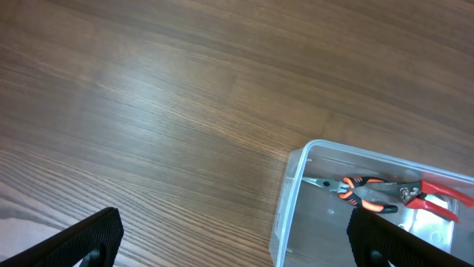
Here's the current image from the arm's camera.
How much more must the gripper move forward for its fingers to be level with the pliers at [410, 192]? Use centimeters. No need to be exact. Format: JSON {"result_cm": 21}
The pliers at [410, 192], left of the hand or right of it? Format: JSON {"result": "right"}
